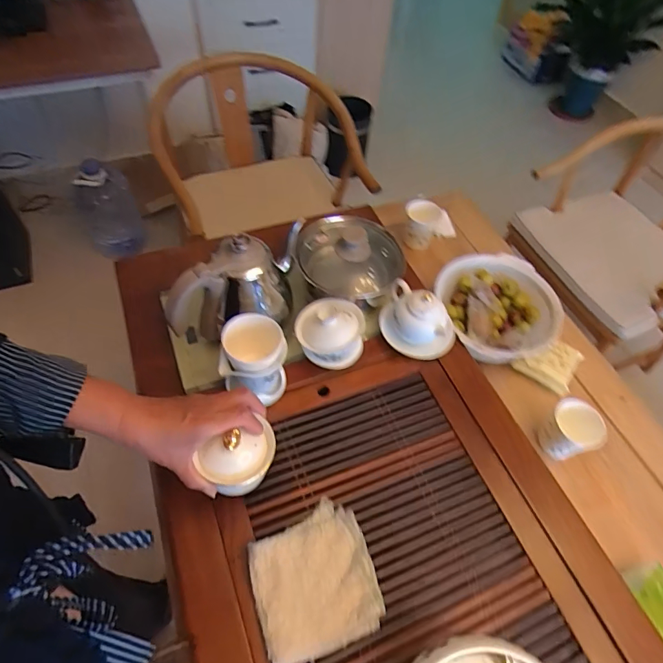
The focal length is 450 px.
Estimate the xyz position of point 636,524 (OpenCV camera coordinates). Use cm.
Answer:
(45.4, 28.7, 66.4)

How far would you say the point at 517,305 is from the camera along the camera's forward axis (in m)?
0.797

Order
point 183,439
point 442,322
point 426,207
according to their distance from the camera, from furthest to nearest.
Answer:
point 426,207 → point 442,322 → point 183,439

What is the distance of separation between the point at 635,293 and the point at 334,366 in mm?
1031

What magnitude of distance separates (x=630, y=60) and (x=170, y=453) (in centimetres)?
276.5

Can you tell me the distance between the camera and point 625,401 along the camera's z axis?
76.9 centimetres

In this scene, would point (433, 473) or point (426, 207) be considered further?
point (426, 207)

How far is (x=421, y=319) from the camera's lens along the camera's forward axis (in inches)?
25.28

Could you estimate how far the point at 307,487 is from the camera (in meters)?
0.568

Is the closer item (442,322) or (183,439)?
(183,439)

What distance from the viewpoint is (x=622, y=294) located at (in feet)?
4.074

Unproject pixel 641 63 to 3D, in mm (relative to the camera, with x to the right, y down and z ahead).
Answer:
(1505, -1301, 2164)

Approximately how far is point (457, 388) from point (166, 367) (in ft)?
1.436

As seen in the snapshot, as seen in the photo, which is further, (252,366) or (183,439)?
(252,366)

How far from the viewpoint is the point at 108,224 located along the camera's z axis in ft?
5.546

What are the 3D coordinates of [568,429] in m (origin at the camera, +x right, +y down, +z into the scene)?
(0.353, 0.146, 0.663)

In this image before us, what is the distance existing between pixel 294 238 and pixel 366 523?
0.399m

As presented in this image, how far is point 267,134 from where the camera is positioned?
6.788 feet

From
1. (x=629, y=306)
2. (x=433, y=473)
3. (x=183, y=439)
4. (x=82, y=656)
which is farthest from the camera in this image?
(x=629, y=306)

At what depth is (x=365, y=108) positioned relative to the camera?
203.7 centimetres

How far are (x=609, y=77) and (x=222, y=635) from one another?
2861 mm

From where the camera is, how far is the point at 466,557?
0.534m

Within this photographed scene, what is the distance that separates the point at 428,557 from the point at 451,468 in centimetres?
11.5
